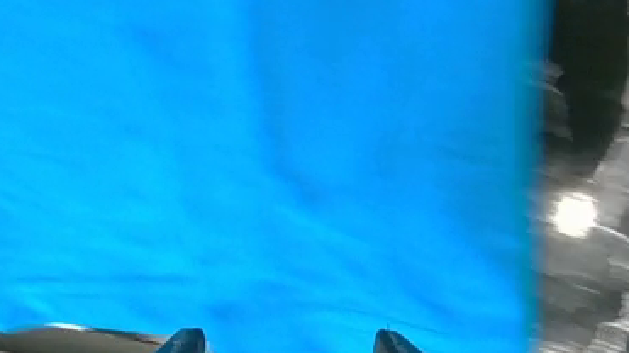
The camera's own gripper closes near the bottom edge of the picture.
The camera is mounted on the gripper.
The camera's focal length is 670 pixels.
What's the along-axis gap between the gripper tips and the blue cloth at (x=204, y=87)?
0.075 m

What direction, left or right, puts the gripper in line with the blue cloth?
left

